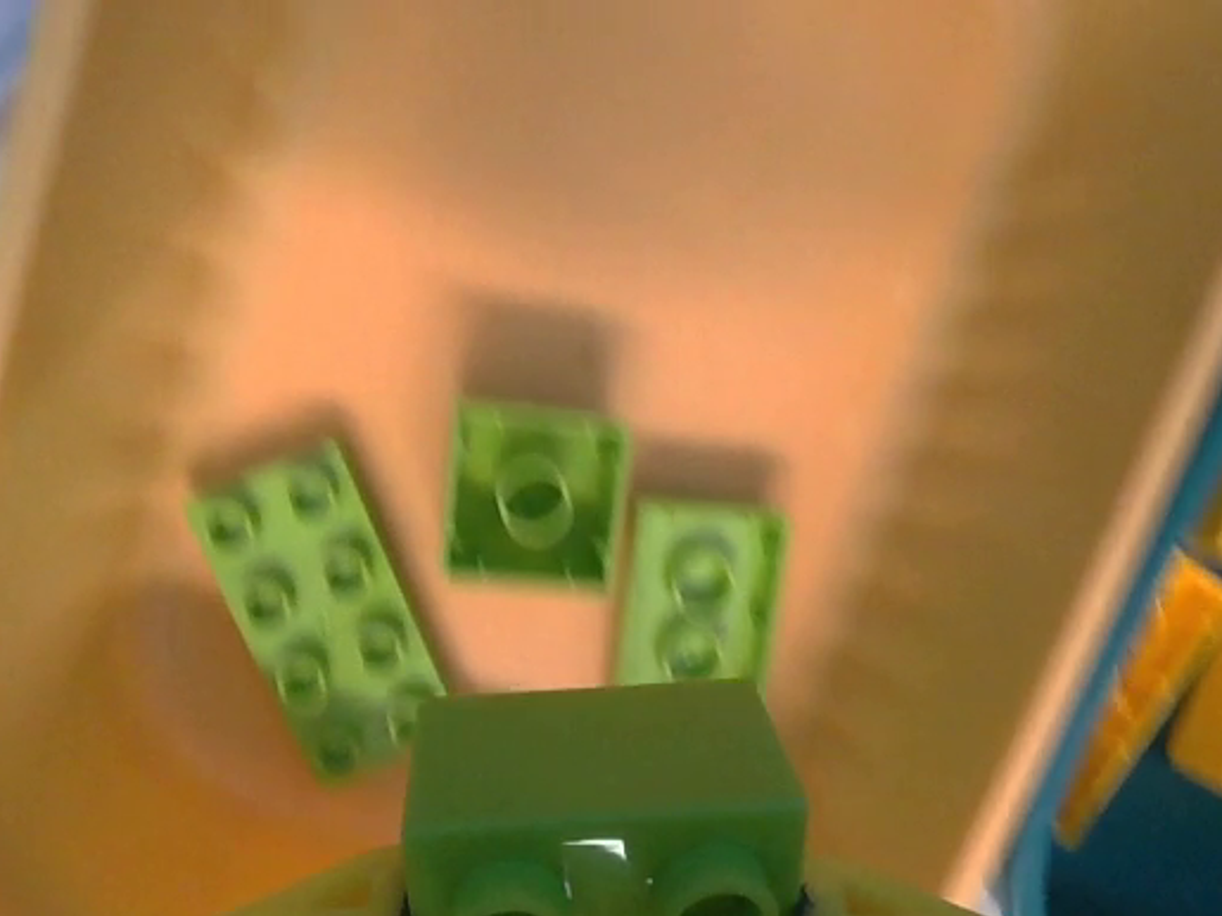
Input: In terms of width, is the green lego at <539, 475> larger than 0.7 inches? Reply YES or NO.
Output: YES
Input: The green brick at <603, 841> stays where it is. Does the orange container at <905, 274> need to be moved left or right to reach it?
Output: Left
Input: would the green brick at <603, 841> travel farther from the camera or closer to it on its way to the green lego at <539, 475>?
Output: Farther
